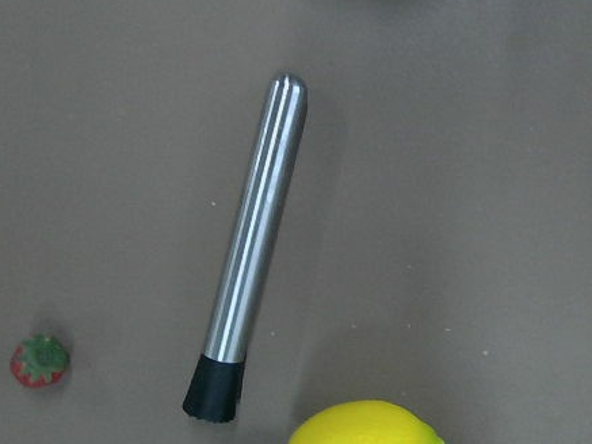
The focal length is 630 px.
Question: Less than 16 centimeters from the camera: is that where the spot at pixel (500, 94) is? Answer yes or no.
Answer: no

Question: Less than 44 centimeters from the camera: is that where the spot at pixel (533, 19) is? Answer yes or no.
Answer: yes

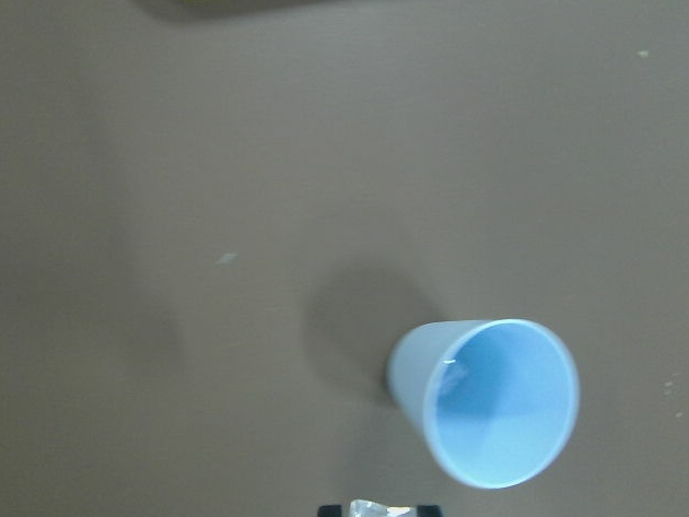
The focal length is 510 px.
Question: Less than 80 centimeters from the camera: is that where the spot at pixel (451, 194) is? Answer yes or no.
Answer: yes

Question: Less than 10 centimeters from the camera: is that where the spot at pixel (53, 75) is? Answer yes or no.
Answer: no

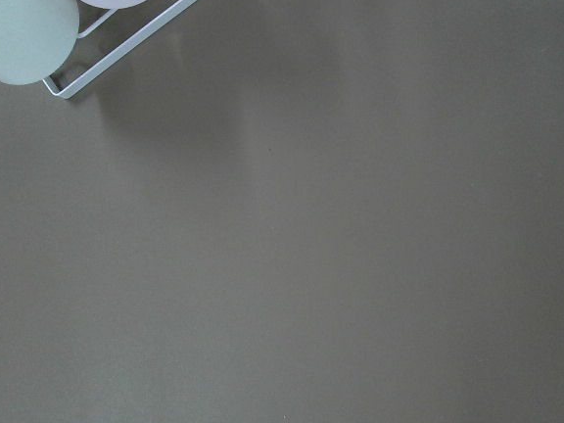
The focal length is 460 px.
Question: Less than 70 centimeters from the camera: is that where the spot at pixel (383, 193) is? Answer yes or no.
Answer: yes

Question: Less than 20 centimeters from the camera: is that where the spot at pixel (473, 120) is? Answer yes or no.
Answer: no

